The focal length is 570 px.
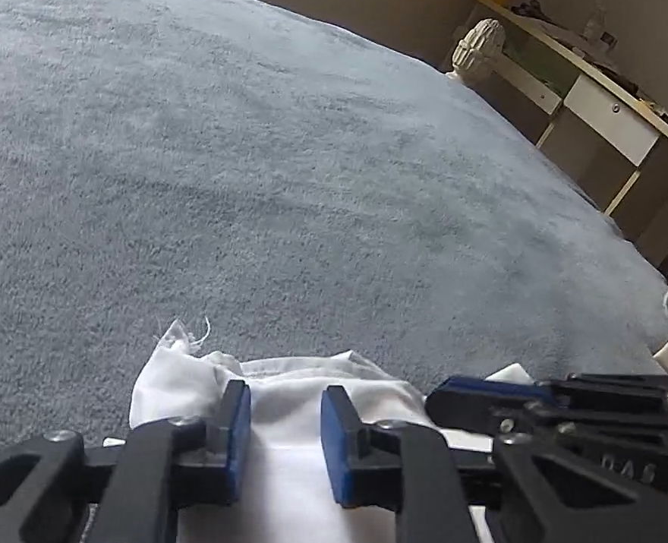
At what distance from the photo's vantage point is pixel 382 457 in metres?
0.109

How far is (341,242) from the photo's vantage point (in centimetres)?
34.0

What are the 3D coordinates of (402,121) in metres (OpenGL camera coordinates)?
(0.075, 0.159, -0.590)

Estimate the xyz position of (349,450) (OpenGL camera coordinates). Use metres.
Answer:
(0.004, -0.037, -0.112)

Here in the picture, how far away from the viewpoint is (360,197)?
0.403m

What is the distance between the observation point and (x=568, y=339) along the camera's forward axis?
0.392 m

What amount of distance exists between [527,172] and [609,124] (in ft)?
2.383

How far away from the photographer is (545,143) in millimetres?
1434

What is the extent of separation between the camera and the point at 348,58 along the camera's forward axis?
702 millimetres

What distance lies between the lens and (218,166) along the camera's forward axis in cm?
34.1

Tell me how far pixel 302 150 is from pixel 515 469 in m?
0.356

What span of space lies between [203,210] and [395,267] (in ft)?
0.406

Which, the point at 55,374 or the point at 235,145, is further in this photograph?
the point at 235,145

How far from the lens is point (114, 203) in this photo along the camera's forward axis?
0.262m

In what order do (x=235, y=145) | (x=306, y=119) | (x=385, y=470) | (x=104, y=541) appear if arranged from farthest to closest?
(x=306, y=119)
(x=235, y=145)
(x=385, y=470)
(x=104, y=541)

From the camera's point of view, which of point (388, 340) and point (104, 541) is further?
point (388, 340)

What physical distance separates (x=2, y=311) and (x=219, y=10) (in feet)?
1.856

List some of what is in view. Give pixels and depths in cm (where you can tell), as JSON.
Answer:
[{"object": "grey-blue blanket", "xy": [51, 127], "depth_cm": 28.8}, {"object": "desk", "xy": [606, 104], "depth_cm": 125.4}, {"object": "crumpled white garment", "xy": [173, 393]}]
